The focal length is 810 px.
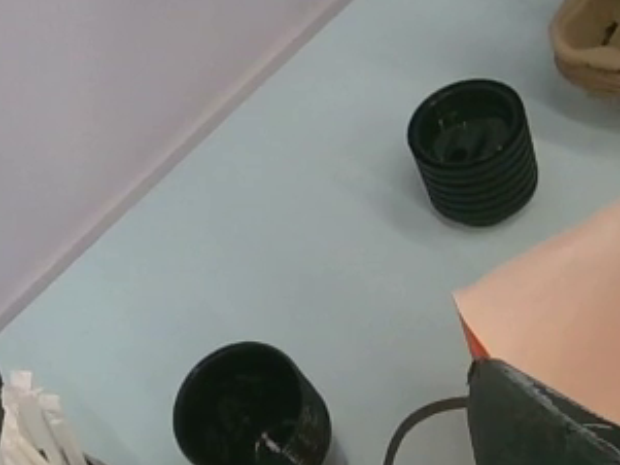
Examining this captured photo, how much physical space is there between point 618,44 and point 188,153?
0.419m

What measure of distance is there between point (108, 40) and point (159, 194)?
0.537 feet

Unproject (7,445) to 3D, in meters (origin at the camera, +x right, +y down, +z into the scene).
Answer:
(-0.184, 0.129, 0.467)

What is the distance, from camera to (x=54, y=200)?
78.8 cm

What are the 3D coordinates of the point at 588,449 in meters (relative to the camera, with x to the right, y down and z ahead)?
(0.034, 0.027, 0.100)

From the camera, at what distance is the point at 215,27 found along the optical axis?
32.15 inches

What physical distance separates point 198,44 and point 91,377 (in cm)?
34.6

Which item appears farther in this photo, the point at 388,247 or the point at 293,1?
the point at 293,1

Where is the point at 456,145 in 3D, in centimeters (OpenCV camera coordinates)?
(11.4, -6.8, 65.3)

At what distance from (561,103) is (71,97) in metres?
0.441

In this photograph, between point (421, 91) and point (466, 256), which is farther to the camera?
point (421, 91)

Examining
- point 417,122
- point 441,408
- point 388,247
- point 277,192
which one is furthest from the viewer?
point 277,192

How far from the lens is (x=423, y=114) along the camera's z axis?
654 millimetres

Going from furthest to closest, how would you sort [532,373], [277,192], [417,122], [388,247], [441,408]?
[277,192] > [388,247] > [417,122] > [441,408] > [532,373]

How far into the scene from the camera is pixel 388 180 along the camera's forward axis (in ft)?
2.420

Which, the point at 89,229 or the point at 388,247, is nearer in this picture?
the point at 388,247

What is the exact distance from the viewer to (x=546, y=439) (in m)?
0.112

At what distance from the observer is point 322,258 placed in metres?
0.712

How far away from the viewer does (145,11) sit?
0.754m

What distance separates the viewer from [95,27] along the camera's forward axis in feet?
2.388

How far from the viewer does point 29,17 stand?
68.3cm

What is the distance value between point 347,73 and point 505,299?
0.518m

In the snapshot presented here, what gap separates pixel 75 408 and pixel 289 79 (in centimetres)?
40.0
